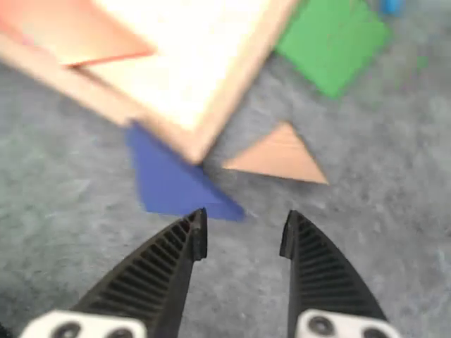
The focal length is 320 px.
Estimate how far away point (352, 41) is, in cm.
12.9
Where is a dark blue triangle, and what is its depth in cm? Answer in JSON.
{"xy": [169, 186], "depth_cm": 14.2}
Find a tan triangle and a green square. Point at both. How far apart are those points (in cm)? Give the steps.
Tan triangle: at (278, 158), depth ≈ 14.3 cm
Green square: at (331, 39), depth ≈ 12.9 cm
Gap across the image ≈ 5.1 cm
Depth gap = 14.3 − 12.9 = 1.4 cm
Straight-line distance = √(gap across the image² + depth gap²) = √(5.1² + 1.4²) = 5.3 cm
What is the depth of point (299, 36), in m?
0.129
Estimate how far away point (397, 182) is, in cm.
15.9
